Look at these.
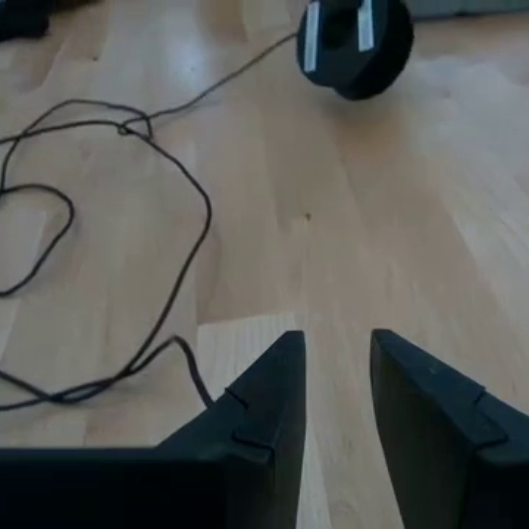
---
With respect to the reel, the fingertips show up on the left side of the frame.
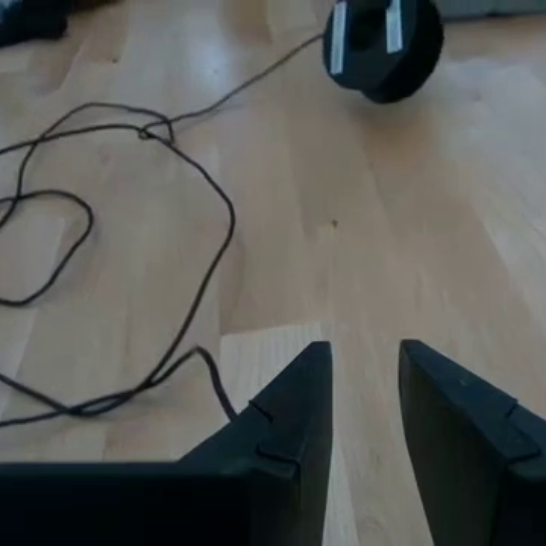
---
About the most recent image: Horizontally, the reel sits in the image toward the right.
